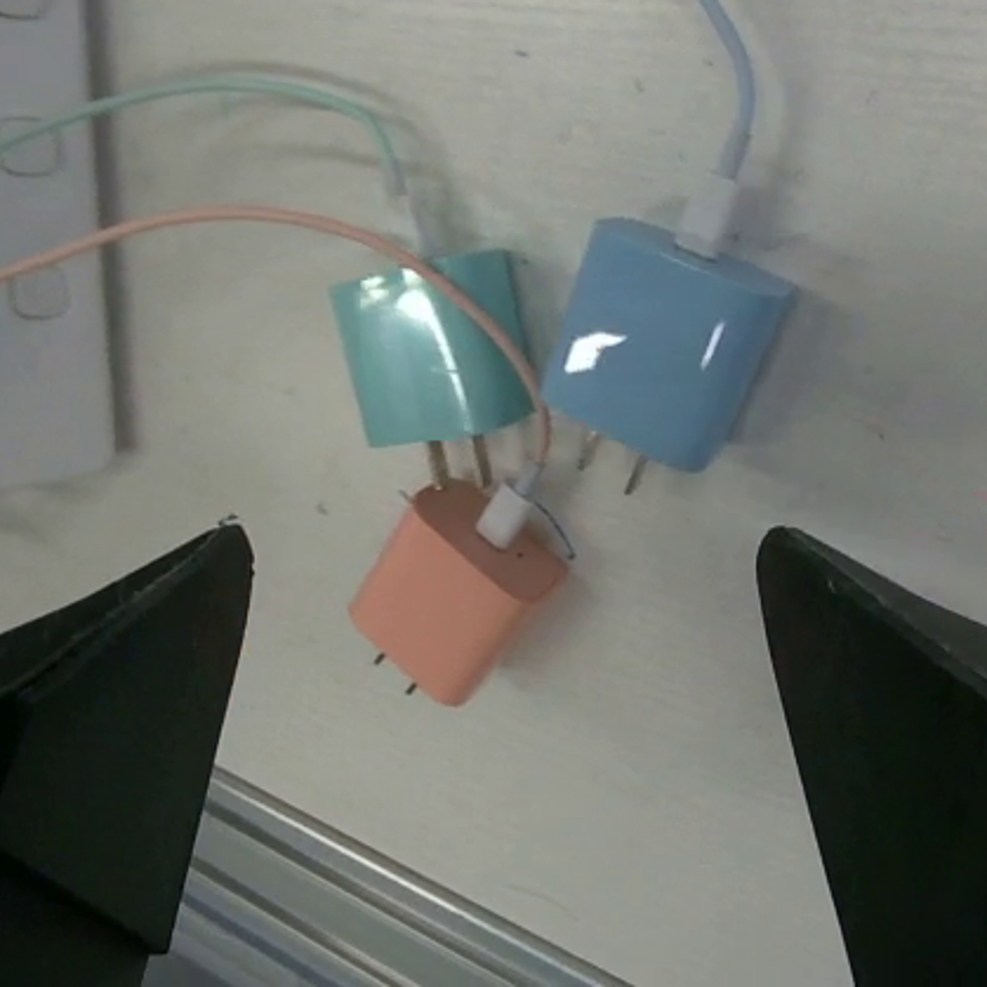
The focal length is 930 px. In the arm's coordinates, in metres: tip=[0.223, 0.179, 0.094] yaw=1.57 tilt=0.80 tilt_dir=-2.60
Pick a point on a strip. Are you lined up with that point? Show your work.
Strip: at (22, 382)
Spot straight below the gripper: (635, 467)
Gap right in the image ≈ -0.186 m
Gap up in the image ≈ 0.007 m
Image right, in the arm's axes = (cos(yaw), sin(yaw)) = (cos(1.57), sin(1.57)) = (0.001, 1.000)
Image up, in the arm's axes = (-sin(yaw), cos(yaw)) = (-1.000, 0.001)
Move = gap right × image right + gap up × image up = -0.186 × (0.001, 1.000) + 0.007 × (-1.000, 0.001) = (-0.007, -0.186) m
Target = tip + move = (0.223, 0.179) + (-0.007, -0.186) = (0.216, -0.007) m
Length of the move = √((-0.007)² + (-0.186)²) = 0.186 m
Lined up (within 0.02 m)? 0.186 ≥ 0.02, so no
